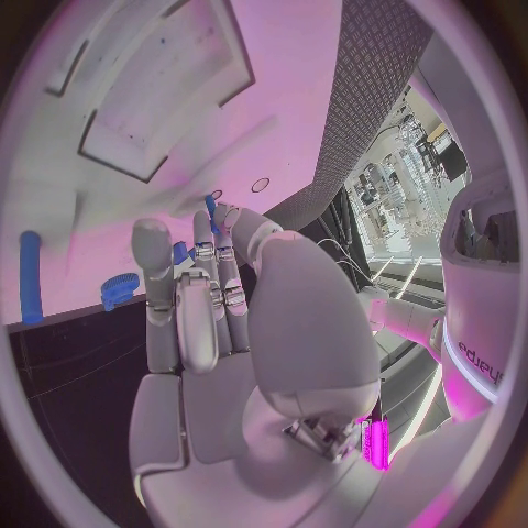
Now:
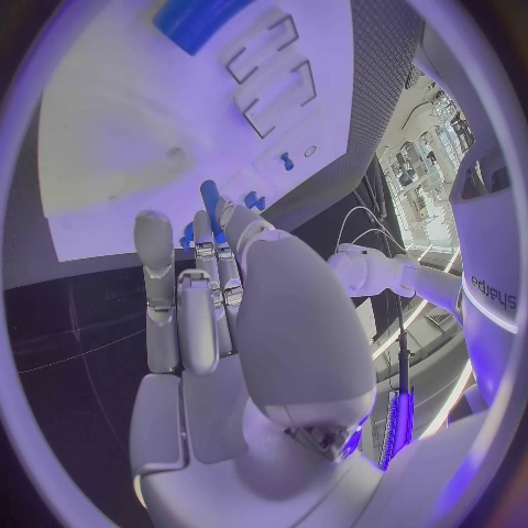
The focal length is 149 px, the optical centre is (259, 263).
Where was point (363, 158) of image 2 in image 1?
[331, 187]
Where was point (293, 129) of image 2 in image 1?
[226, 153]
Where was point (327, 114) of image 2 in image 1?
[288, 130]
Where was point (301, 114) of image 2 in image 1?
[240, 128]
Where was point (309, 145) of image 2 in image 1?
[260, 177]
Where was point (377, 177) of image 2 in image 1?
[344, 203]
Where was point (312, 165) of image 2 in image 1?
[267, 200]
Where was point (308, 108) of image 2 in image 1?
[253, 116]
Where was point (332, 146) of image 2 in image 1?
[295, 176]
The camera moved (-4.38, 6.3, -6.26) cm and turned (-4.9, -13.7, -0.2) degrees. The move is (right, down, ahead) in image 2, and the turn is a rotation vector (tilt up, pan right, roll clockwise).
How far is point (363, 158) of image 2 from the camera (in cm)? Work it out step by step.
Match in image 1: (331, 187)
Lens distortion: too large to triangulate
Estimated depth ≈ 31.9 cm
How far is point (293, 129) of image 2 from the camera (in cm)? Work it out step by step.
Match in image 1: (226, 153)
Lens distortion: too large to triangulate
Estimated depth ≈ 15.6 cm
